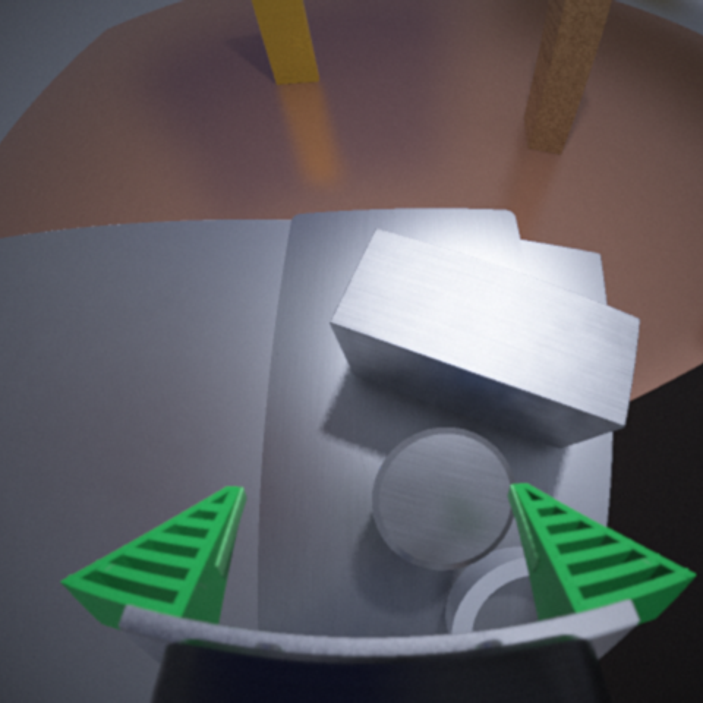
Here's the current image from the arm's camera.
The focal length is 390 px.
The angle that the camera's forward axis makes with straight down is 22°.
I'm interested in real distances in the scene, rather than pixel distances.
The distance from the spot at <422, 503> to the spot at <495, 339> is 9.7 centimeters.
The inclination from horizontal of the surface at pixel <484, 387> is 90°.
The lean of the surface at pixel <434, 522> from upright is 90°.
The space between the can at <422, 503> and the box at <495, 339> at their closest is 3.1 centimeters.
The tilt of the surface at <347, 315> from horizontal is 0°.
